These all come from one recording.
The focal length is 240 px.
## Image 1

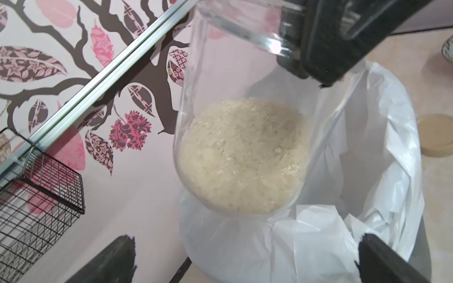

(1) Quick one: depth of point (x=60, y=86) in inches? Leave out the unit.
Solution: 17.4
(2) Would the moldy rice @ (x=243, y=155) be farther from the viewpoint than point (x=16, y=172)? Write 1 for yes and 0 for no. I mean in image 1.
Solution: 0
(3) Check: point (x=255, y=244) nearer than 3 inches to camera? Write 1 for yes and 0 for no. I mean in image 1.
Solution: 0
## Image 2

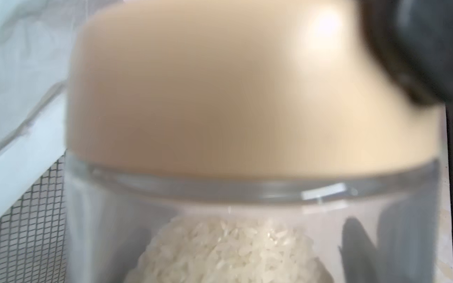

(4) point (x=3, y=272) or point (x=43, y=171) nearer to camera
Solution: point (x=43, y=171)
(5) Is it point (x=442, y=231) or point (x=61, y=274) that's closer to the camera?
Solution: point (x=61, y=274)
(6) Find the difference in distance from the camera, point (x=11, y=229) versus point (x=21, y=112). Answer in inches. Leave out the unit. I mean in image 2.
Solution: 1.6
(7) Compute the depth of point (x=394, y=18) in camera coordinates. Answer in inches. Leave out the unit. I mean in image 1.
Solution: 2.4
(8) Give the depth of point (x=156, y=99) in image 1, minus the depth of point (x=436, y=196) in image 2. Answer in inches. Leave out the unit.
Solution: 10.0
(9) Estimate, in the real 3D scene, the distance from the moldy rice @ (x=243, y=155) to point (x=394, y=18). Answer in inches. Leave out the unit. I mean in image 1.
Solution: 3.2
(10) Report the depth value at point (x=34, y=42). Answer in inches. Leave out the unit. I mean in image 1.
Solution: 16.1
